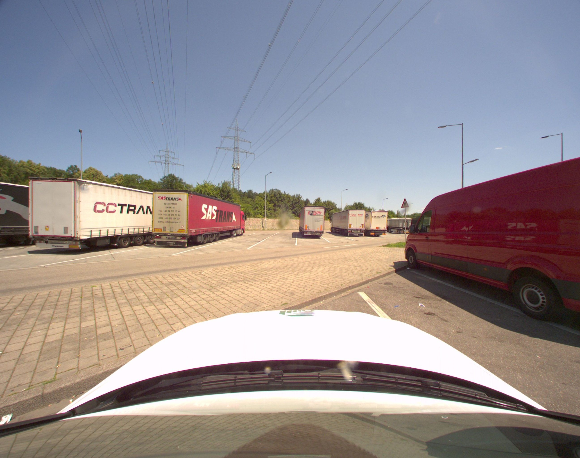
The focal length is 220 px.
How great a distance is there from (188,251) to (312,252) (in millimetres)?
7957

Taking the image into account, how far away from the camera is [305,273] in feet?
21.9

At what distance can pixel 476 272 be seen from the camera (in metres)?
4.85

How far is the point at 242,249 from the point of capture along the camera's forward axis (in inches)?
605

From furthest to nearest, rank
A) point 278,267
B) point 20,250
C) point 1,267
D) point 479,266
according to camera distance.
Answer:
point 20,250, point 1,267, point 278,267, point 479,266

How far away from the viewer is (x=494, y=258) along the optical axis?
4.35 metres

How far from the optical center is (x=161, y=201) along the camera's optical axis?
15067 millimetres

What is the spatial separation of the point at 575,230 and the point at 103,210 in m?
18.3

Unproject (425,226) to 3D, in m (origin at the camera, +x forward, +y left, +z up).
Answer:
(7.57, -4.60, 0.05)

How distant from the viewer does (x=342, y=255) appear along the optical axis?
10577mm

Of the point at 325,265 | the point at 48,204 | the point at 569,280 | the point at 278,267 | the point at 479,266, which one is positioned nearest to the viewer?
the point at 569,280

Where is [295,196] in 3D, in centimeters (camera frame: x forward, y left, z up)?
(6174, -51, 863)

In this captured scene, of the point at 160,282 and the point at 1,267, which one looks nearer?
the point at 160,282

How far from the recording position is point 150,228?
1703 centimetres

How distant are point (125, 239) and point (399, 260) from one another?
16941 mm

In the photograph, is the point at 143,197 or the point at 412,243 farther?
the point at 143,197

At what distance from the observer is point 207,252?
13.7 m

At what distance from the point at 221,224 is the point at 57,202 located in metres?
11.4

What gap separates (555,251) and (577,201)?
75 centimetres

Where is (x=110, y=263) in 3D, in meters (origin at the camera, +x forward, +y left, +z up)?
(9.52, 8.05, -1.55)

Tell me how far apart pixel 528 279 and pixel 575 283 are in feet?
2.25

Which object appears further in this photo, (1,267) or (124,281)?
(1,267)

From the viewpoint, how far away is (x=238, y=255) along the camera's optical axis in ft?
39.3
